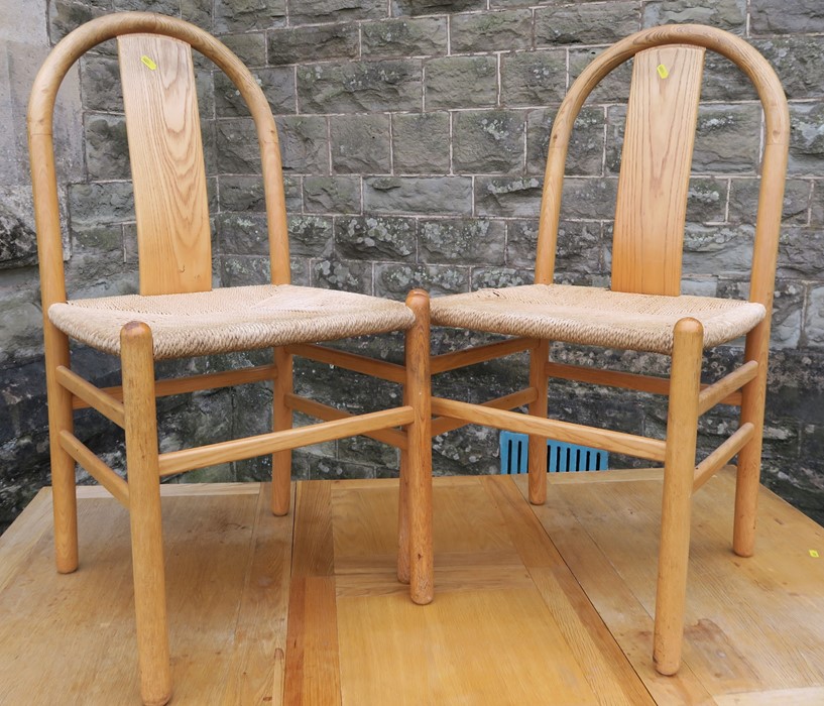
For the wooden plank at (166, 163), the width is 0.11 m.
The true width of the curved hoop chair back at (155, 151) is 0.43 m.
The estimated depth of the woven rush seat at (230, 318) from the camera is 1.64 m.
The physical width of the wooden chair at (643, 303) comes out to 0.49 m.
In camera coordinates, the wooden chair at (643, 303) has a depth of 1.80 m.
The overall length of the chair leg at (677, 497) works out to 0.45 m.
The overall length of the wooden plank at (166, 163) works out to 0.39 m.
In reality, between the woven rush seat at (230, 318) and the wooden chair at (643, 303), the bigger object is the wooden chair.
